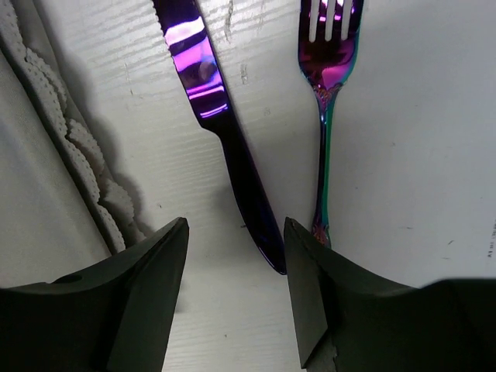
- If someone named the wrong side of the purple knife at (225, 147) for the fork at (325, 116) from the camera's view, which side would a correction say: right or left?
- right
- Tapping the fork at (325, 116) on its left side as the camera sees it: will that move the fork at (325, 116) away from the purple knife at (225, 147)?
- yes
